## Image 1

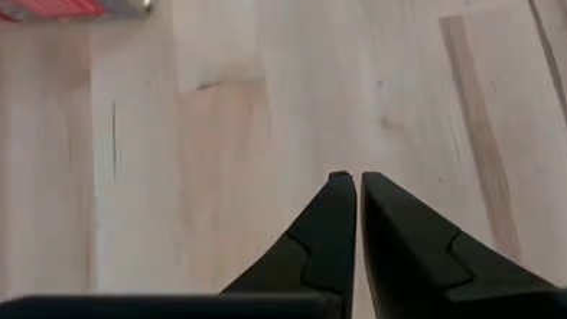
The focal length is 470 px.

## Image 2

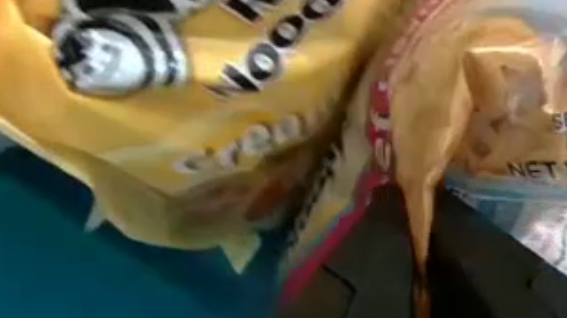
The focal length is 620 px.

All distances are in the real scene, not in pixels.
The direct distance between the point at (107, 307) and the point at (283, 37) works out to 8.3 centimeters.
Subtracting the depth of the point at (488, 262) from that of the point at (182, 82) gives 2.6 centimeters.
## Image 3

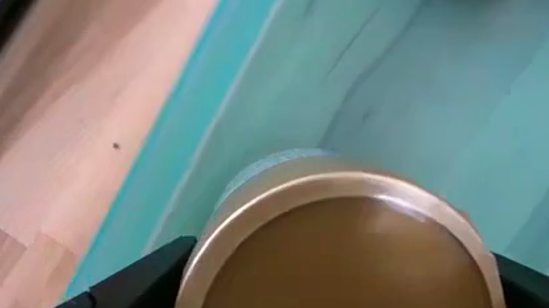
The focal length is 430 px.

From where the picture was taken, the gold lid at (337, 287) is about 7.6 centimeters away.
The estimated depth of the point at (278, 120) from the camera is 18.6 centimeters.
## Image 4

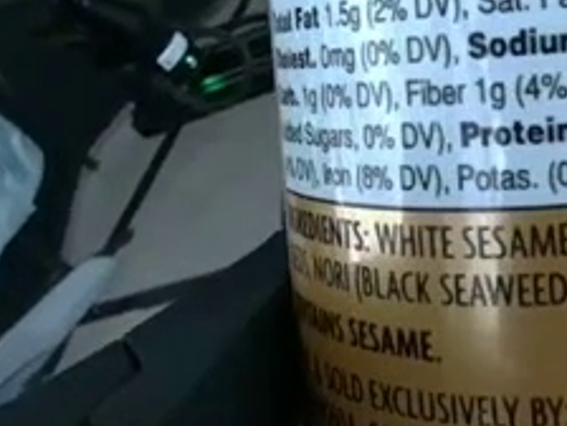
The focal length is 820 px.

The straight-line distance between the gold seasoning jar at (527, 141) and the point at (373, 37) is 1.7 centimeters.
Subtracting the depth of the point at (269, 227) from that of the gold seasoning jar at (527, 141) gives -207.9 centimeters.
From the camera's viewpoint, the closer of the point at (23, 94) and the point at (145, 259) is the point at (145, 259).
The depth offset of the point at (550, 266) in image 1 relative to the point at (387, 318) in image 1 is 9.8 centimeters.
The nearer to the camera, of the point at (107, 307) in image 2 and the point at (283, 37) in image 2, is the point at (283, 37) in image 2.
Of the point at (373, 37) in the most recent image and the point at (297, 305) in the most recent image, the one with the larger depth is the point at (297, 305) in the most recent image.
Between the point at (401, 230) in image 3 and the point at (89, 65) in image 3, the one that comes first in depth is the point at (401, 230) in image 3.
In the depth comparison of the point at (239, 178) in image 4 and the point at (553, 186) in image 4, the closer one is the point at (553, 186) in image 4.
